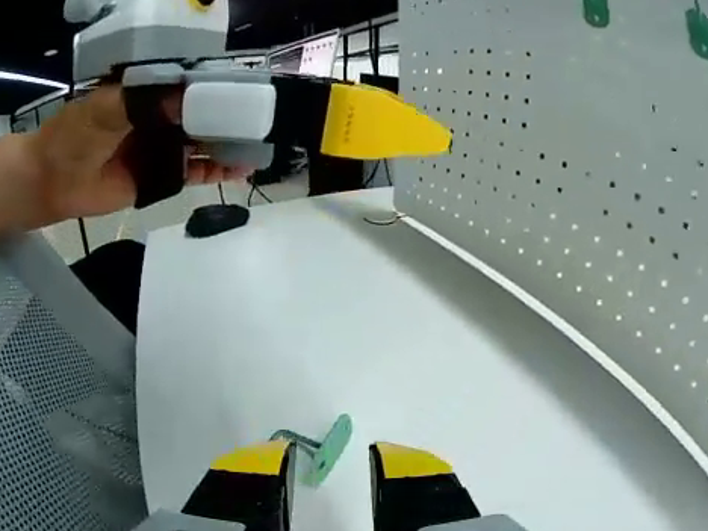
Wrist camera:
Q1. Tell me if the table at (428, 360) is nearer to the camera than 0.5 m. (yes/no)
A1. Yes

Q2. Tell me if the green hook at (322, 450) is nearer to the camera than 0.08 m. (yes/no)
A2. No

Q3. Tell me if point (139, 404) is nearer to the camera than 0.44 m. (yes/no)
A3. Yes

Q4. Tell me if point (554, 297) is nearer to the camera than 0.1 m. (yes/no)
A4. No

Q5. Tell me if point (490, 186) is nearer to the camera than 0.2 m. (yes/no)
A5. No

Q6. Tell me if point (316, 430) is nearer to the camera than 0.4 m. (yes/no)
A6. Yes

